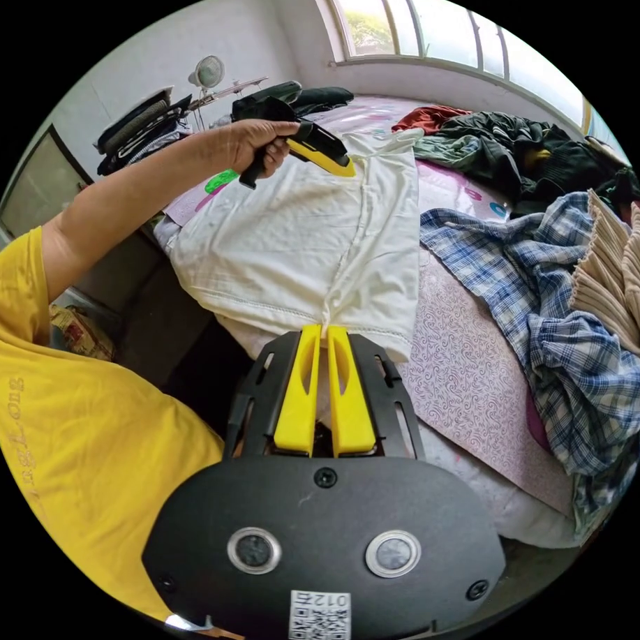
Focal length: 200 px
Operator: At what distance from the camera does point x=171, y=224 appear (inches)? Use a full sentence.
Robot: The z-distance from the camera to point x=171, y=224 is 15.8 in.
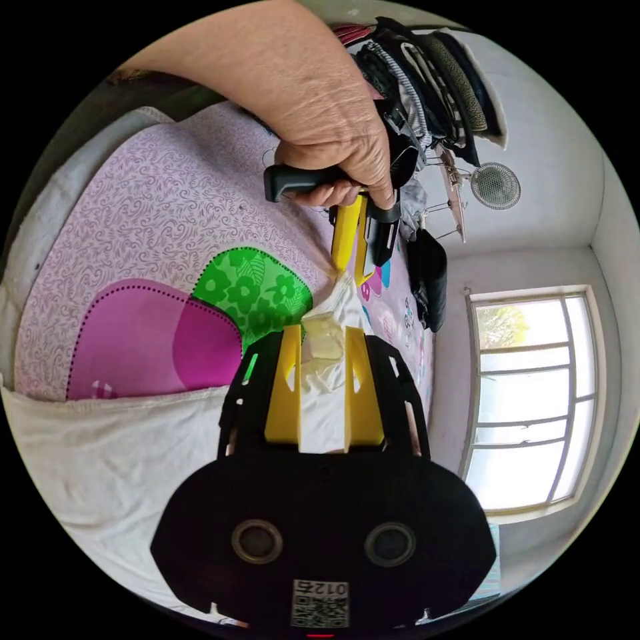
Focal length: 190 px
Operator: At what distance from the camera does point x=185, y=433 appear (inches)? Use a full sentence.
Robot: The z-distance from the camera to point x=185, y=433 is 3.8 in.
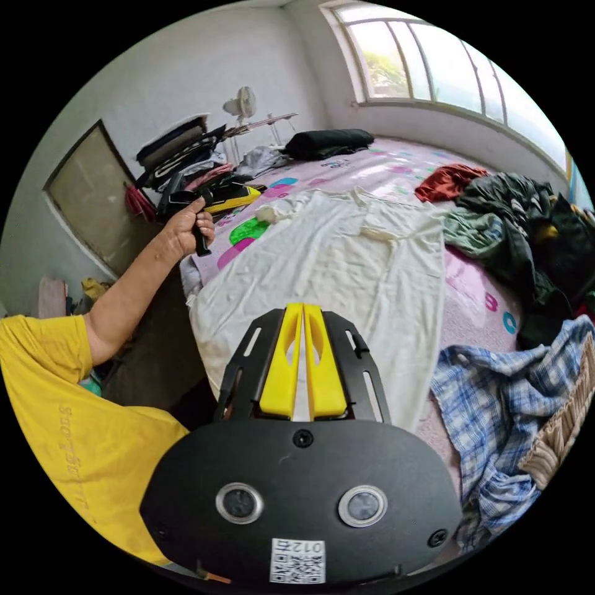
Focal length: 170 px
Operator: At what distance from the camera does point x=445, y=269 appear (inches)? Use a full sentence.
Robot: The z-distance from the camera to point x=445, y=269 is 10.6 in.
